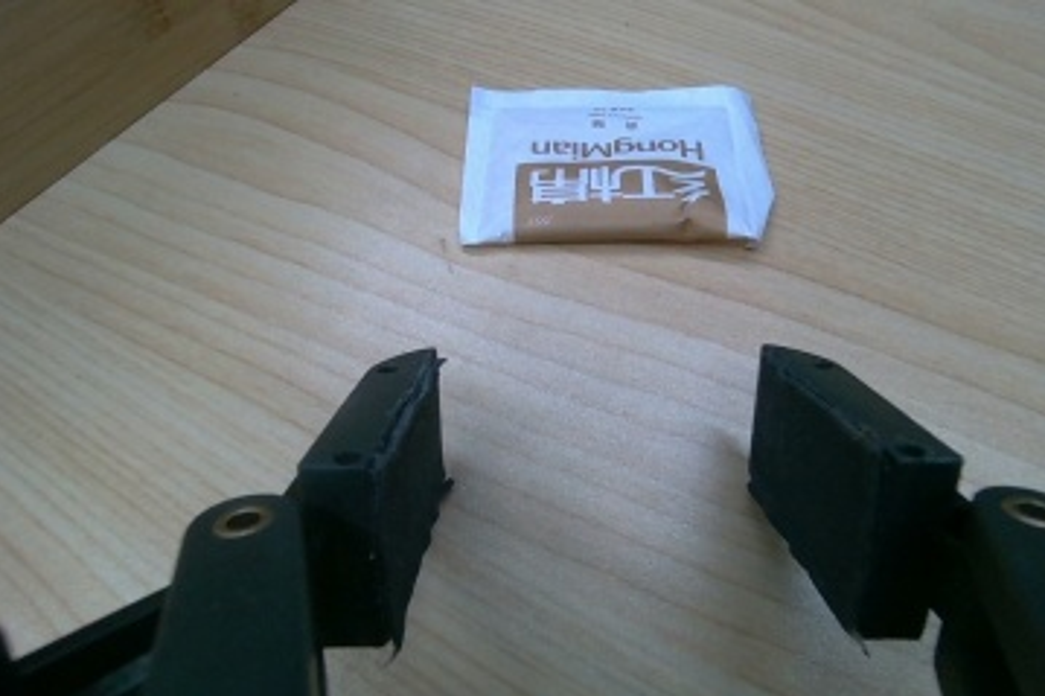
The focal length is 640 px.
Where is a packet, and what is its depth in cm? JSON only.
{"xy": [601, 167], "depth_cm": 13.8}
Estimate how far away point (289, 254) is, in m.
0.134
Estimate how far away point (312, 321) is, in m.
0.125
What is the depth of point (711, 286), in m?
0.129
